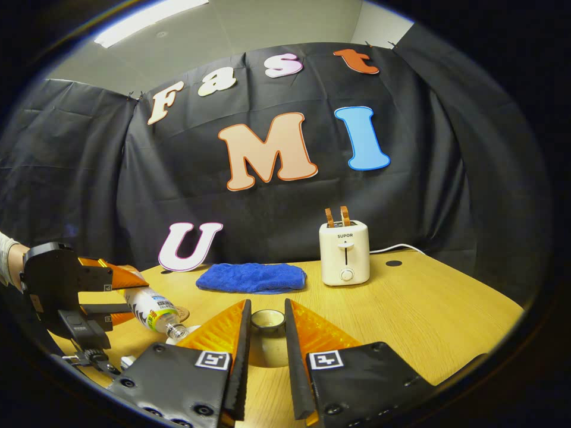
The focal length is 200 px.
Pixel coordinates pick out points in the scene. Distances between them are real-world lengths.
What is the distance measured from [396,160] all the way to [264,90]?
0.717 metres

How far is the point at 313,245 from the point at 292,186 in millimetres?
286

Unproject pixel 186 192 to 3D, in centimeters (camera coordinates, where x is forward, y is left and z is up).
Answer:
(85.5, 49.3, 12.4)

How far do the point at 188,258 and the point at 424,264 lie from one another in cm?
93.4

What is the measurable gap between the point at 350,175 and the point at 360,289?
47.1 centimetres

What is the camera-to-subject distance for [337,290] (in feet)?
1.433

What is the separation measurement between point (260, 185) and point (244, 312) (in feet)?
2.287

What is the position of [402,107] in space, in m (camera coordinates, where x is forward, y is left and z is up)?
(0.587, -0.519, 0.522)

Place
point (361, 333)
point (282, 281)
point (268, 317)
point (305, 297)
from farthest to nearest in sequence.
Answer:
1. point (282, 281)
2. point (305, 297)
3. point (361, 333)
4. point (268, 317)

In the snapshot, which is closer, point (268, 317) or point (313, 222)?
point (268, 317)

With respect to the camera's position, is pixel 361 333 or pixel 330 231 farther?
pixel 330 231

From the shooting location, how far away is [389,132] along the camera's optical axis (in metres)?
0.627

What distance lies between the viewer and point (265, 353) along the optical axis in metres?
0.091

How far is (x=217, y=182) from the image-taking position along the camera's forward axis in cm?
81.3

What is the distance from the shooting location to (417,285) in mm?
354

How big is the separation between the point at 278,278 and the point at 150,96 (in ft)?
5.395

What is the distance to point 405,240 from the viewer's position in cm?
63.5

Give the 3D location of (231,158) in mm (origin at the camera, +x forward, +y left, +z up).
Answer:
(786, 237, 282)

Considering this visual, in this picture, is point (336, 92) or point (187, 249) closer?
point (336, 92)

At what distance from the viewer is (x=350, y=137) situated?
2.219 ft

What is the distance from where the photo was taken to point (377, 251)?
2.188ft

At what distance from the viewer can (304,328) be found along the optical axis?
3.82 inches

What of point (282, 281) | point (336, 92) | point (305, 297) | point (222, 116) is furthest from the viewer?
point (222, 116)
